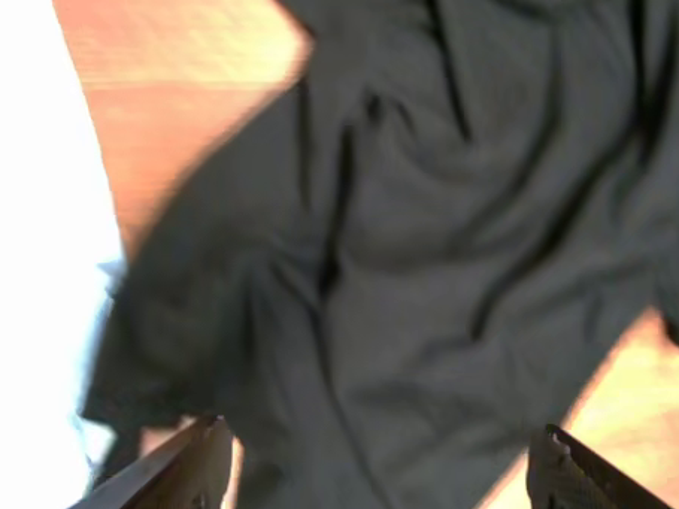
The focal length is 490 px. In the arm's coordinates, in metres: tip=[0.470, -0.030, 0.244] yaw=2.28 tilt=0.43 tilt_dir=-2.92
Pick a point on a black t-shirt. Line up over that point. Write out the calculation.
Black t-shirt: at (470, 255)
Where the gripper would land: (305, 290)
Gap right in the picture ≈ 0.121 m
Gap up in the picture ≈ 0.026 m
Picture right, in the arm's axes = (cos(yaw), sin(yaw)) = (cos(2.28), sin(2.28)) = (-0.651, 0.759)
Picture up, in the arm's axes = (-sin(yaw), cos(yaw)) = (-0.759, -0.651)
Move = gap right × picture right + gap up × picture up = 0.121 × (-0.651, 0.759) + 0.026 × (-0.759, -0.651) = (-0.099, 0.075) m
New position = tip + move = (0.470, -0.030) + (-0.099, 0.075) = (0.371, 0.045) m
Distance to move = √((-0.099)² + 0.075²) = 0.124 m
Lined up before moving (within 0.02 m)? 0.124 ≥ 0.02, so no
